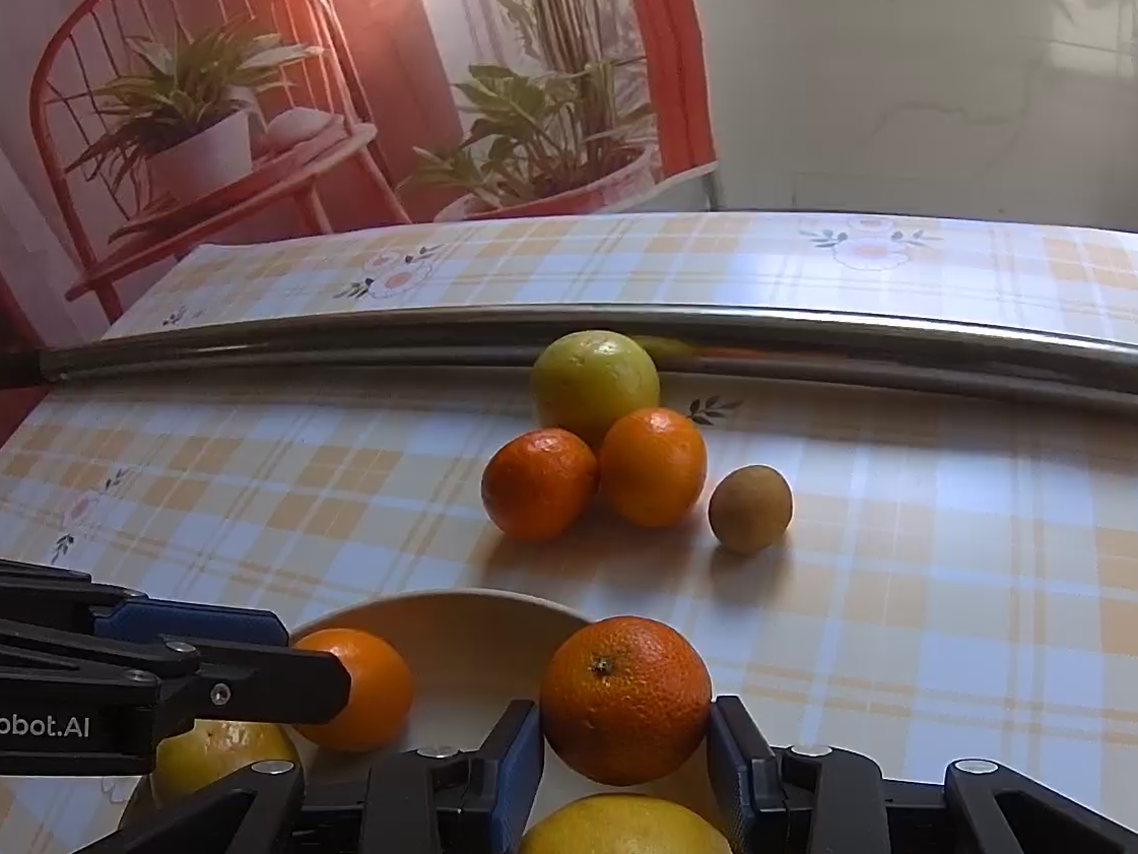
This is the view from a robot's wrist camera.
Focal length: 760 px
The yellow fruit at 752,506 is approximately 26mm in width.
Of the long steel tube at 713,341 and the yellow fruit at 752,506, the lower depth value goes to the yellow fruit.
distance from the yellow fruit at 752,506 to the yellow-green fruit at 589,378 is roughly 74mm
